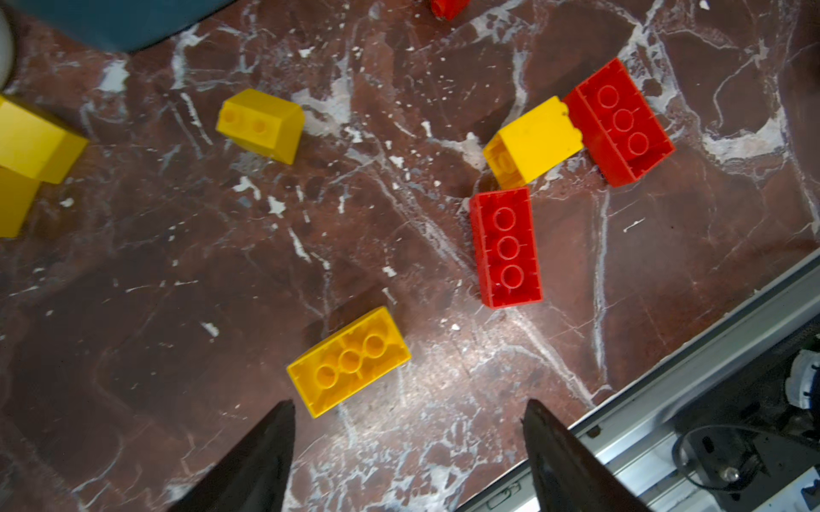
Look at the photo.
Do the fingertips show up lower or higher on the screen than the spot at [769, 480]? Higher.
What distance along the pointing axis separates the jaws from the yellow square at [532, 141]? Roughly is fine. About 11 cm.
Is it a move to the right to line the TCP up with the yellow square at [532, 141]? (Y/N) Y
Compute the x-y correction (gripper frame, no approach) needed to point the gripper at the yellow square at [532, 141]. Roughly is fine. Right by 7 cm and up by 7 cm.
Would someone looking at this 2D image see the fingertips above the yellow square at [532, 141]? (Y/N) N.
